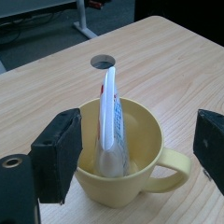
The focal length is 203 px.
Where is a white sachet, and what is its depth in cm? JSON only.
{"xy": [109, 126], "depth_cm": 10.7}
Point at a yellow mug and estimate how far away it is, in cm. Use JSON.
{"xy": [147, 141], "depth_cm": 20.6}
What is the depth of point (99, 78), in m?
0.37
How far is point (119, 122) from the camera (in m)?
0.13
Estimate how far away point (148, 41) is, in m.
0.46
